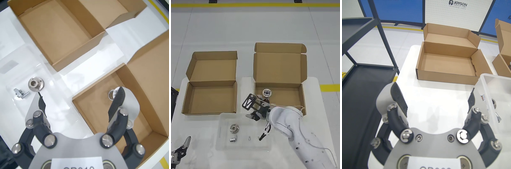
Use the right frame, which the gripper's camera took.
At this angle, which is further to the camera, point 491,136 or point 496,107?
point 496,107

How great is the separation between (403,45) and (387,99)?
1.586 meters

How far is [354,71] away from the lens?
62.2cm

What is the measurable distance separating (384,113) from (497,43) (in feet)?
8.820

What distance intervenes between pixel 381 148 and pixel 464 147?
7.0 cm

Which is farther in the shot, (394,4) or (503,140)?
(394,4)

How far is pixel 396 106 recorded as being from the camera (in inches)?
3.33

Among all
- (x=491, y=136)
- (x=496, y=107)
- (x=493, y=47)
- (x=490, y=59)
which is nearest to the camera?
(x=491, y=136)

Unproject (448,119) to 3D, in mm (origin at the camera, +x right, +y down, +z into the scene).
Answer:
(77, 121, 256)

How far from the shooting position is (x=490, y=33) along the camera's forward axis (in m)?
1.700

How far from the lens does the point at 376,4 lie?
4.805 feet

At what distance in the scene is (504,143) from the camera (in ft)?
0.711

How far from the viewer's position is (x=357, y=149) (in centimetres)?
30.7

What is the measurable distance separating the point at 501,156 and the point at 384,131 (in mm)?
357

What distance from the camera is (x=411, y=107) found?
27.5cm

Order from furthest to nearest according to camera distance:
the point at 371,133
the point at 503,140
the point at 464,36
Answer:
the point at 464,36 → the point at 371,133 → the point at 503,140

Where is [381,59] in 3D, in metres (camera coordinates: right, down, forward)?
(-0.702, -0.388, 1.219)

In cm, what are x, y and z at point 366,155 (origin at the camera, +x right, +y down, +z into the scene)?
(-25.0, 29.7, 29.8)

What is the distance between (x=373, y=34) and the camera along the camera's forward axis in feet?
5.255

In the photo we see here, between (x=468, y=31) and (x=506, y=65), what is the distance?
0.328 metres

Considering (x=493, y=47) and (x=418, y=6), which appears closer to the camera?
(x=418, y=6)

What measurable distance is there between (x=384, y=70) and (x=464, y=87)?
610mm

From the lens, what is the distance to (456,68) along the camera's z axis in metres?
0.397
